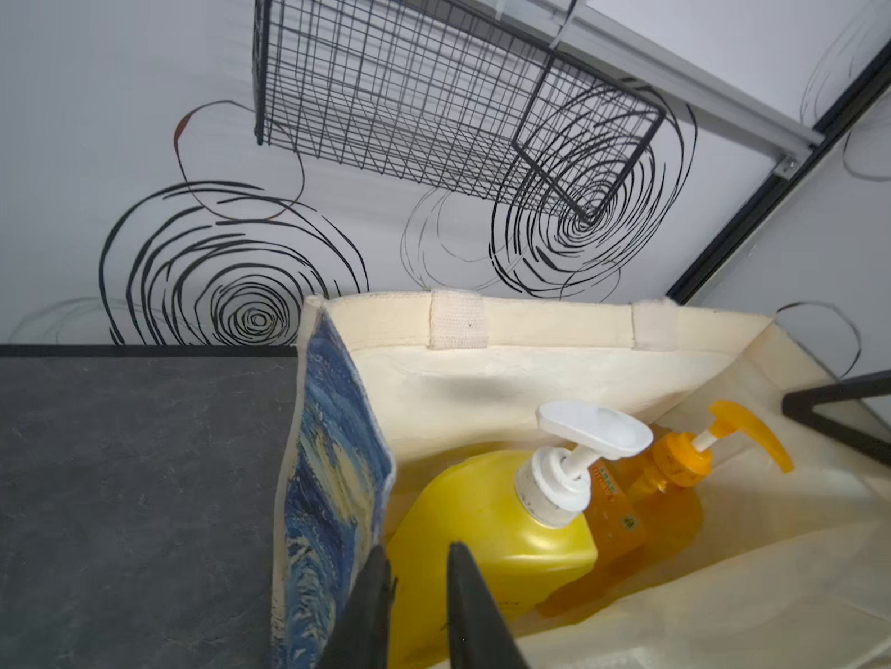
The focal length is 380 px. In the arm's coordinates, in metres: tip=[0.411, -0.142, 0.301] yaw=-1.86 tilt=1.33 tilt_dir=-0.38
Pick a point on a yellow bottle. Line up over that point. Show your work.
Yellow bottle: pixel (509, 500)
Spot straight below the gripper: below the picture
Error right in the picture ≈ 0.080 m
Error up in the picture ≈ 0.064 m
Picture right, in the arm's axes = (cos(yaw), sin(yaw)) = (cos(-1.86), sin(-1.86)) = (-0.285, -0.958)
Picture up, in the arm's axes = (-sin(yaw), cos(yaw)) = (0.958, -0.285)
Move = error right × picture right + error up × picture up = 0.080 × (-0.285, -0.958) + 0.064 × (0.958, -0.285) = (0.039, -0.095) m
New position = tip + move = (0.411, -0.142) + (0.039, -0.095) = (0.450, -0.237) m
Distance to move = √(0.039² + (-0.095)²) = 0.103 m
Lined up before moving (within 0.02 m)? 0.103 ≥ 0.02, so no
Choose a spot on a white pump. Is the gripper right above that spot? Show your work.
White pump: pixel (607, 432)
Spot straight below the gripper: below the picture
Error right in the picture ≈ 0.092 m
Error up in the picture ≈ 0.062 m
Picture right, in the arm's axes = (cos(yaw), sin(yaw)) = (cos(-1.86), sin(-1.86)) = (-0.285, -0.958)
Picture up, in the arm's axes = (-sin(yaw), cos(yaw)) = (0.958, -0.285)
Move = error right × picture right + error up × picture up = 0.092 × (-0.285, -0.958) + 0.062 × (0.958, -0.285) = (0.033, -0.106) m
New position = tip + move = (0.411, -0.142) + (0.033, -0.106) = (0.444, -0.248) m
Distance to move = √(0.033² + (-0.106)²) = 0.111 m
Lined up (within 0.02 m)? 0.111 ≥ 0.02, so no
